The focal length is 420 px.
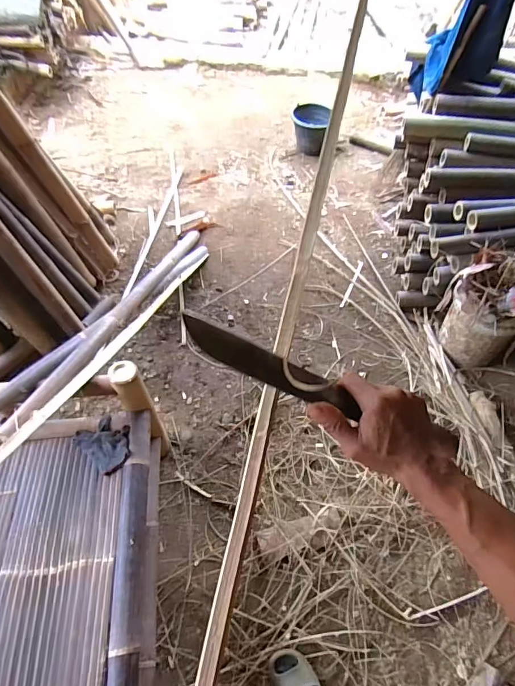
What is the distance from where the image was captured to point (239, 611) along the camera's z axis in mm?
1163

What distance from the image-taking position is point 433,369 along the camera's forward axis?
1.688 m

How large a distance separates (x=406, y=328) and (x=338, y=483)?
77.5 cm

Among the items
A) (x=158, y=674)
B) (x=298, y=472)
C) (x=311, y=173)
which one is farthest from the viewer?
(x=311, y=173)

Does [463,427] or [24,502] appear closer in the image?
[24,502]

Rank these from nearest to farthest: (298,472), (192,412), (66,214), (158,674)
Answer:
(158,674), (298,472), (192,412), (66,214)

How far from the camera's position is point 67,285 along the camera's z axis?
1807mm

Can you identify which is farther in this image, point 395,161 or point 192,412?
point 395,161

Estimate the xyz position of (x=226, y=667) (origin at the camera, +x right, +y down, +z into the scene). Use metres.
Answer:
(-0.085, 0.934, 1.092)

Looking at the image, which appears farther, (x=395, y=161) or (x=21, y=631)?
(x=395, y=161)

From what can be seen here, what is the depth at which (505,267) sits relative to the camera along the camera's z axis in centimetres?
154.5

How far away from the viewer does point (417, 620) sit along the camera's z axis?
1155 millimetres

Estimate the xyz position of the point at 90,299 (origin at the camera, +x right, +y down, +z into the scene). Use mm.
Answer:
(-713, -165, 1930)

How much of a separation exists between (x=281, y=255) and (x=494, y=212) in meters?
0.963

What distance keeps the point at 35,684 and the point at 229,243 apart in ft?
6.093

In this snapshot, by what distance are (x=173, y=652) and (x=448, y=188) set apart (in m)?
2.007

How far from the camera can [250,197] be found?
2456mm

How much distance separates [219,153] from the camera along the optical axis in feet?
8.880

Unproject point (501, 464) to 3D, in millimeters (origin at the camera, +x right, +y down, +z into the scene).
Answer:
(880, 442, 1379)

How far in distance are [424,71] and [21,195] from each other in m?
2.060

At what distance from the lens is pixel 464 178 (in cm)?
177.4

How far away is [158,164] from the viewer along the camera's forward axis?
2.655 meters

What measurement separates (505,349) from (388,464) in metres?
1.494
